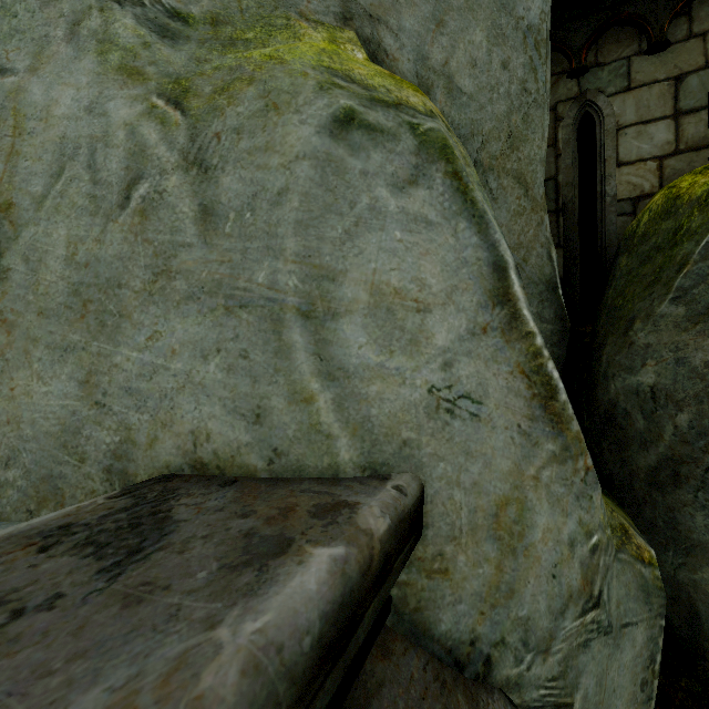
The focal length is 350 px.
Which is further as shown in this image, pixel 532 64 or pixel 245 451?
pixel 532 64

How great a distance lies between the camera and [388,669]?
82 cm

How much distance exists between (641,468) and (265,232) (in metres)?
2.18

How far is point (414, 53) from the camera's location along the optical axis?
5.63 feet

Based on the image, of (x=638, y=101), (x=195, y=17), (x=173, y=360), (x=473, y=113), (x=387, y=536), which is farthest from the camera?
(x=638, y=101)

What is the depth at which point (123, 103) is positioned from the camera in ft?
4.01

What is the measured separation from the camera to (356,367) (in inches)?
41.9

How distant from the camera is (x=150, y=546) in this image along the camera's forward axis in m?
0.65

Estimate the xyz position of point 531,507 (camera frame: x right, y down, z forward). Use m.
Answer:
(0.56, 0.48, 1.12)

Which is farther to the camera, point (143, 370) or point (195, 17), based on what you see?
point (195, 17)

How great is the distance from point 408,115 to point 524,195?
1.24m

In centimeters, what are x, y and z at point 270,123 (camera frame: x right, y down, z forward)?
(-27, -75, 115)

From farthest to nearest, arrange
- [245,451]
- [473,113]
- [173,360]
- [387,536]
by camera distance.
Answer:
[473,113]
[173,360]
[245,451]
[387,536]

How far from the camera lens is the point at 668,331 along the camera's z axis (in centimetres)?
176

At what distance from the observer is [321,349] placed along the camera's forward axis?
1.06 metres

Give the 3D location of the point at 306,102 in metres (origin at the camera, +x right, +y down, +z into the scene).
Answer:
(-0.15, -0.81, 1.14)

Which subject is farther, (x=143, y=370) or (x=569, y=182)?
(x=569, y=182)

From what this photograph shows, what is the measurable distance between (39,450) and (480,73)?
8.25 ft

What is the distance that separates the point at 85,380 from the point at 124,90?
39.9 inches

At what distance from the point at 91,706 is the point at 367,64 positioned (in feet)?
5.97

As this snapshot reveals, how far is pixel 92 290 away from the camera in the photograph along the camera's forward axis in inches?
44.9

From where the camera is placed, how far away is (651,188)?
9.34 ft

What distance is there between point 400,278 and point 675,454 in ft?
5.49
